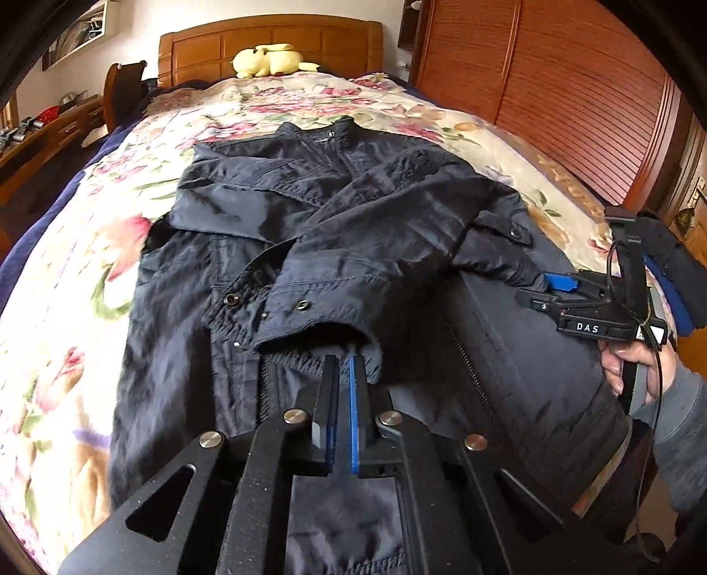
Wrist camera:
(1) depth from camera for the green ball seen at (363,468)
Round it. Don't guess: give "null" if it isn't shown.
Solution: null
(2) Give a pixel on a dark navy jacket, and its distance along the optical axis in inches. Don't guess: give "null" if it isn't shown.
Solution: (397,212), 11in
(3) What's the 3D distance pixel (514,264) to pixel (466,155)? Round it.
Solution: 18in.
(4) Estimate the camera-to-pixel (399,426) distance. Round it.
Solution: 3in.
